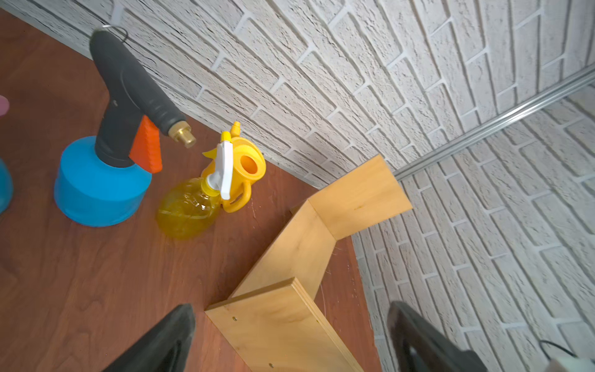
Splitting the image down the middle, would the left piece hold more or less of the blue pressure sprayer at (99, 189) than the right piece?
More
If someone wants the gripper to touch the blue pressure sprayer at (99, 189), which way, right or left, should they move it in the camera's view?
Left
